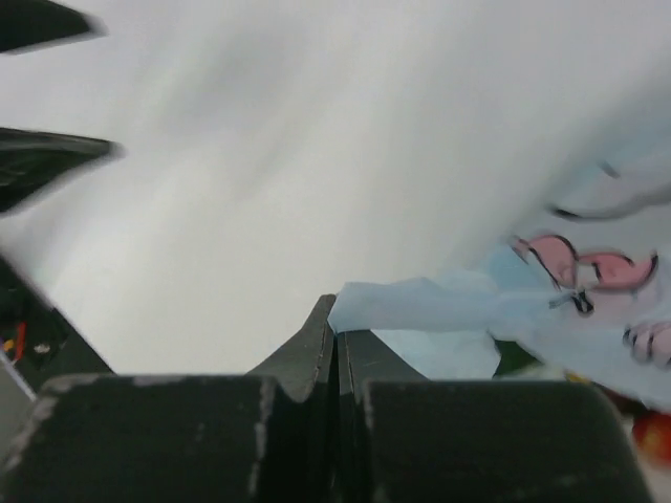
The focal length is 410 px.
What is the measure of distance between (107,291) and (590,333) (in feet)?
1.771

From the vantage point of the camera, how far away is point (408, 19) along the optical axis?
1.361 feet

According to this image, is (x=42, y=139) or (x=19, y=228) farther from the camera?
(x=19, y=228)

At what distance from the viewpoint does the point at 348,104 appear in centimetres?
43.3

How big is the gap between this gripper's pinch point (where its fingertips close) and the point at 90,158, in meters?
0.180

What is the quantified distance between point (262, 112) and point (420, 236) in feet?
0.733

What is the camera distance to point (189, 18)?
49.1 cm

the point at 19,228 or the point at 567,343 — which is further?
the point at 19,228

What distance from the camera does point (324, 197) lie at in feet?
1.441

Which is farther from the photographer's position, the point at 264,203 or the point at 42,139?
the point at 264,203

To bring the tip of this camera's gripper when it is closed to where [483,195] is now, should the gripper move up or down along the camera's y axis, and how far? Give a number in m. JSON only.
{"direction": "up", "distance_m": 0.066}

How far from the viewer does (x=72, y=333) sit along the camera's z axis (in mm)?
541

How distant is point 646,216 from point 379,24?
30.8 centimetres

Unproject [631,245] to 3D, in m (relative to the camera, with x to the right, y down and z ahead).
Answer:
(0.244, -0.001, 0.336)

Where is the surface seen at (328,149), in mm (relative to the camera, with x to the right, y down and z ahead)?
(-10, -104, 439)

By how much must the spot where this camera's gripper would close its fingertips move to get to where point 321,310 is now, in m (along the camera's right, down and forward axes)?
(-0.004, 0.003, -0.022)

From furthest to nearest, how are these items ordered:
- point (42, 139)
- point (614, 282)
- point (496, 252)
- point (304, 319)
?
1. point (304, 319)
2. point (496, 252)
3. point (614, 282)
4. point (42, 139)

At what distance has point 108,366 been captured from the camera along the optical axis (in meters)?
0.527

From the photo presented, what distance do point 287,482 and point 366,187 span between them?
389 mm

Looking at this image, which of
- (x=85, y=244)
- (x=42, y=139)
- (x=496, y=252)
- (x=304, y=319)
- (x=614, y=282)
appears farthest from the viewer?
(x=85, y=244)

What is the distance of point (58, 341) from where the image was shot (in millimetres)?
547

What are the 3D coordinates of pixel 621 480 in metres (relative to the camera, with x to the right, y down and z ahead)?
(0.021, 0.017, 0.029)

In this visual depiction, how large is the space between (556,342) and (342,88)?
1.043 feet

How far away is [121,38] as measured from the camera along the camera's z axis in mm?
520

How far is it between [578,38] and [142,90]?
48.1 cm

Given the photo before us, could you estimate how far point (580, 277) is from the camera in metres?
0.345

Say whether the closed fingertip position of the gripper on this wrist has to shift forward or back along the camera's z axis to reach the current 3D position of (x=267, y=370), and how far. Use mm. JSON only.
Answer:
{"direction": "back", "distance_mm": 68}
